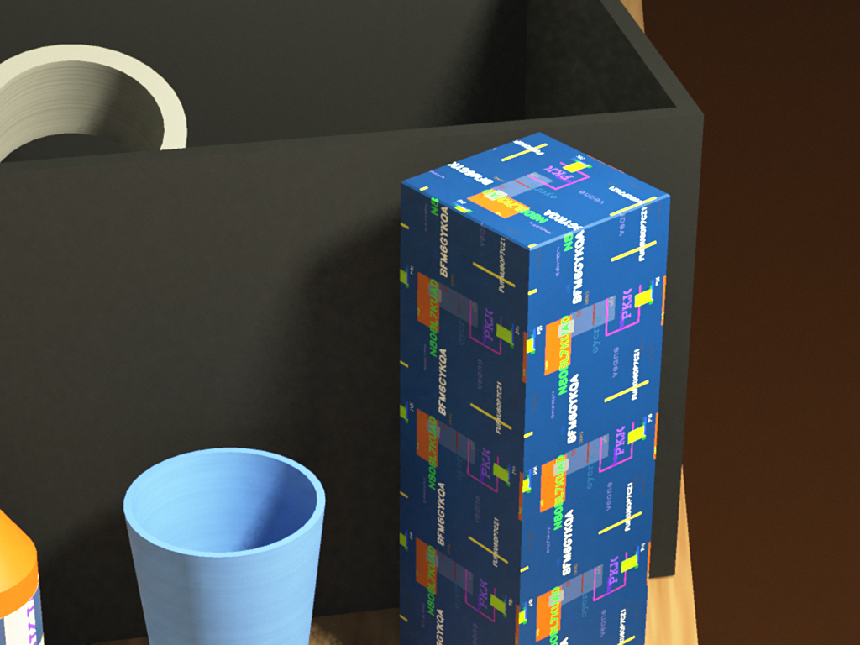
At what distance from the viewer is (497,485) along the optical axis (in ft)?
3.228

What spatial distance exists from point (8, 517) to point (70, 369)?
72 mm

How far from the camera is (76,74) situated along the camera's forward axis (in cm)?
114.1

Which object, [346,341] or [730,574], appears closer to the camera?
[346,341]

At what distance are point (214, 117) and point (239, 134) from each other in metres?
0.016

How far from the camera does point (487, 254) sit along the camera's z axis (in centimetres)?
94.4

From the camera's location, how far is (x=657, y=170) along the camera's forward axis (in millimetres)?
1038

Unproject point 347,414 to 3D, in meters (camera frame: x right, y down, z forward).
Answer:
(-0.034, 0.038, 1.062)

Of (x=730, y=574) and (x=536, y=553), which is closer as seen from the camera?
(x=536, y=553)

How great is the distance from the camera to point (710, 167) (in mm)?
3694

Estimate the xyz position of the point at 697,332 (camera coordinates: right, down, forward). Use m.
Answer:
(0.336, 0.012, 3.272)

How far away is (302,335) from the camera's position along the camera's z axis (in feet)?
3.412

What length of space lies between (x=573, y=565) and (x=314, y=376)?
0.132 metres

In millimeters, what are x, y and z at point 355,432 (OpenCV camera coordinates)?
(-30, 45, 1067)

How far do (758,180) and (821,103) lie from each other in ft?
0.958

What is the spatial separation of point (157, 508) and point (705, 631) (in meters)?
1.753

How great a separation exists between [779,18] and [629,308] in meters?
3.286

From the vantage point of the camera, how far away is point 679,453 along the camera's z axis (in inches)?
43.53

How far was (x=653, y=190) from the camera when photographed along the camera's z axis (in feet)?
3.169

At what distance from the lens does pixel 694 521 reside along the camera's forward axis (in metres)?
2.893
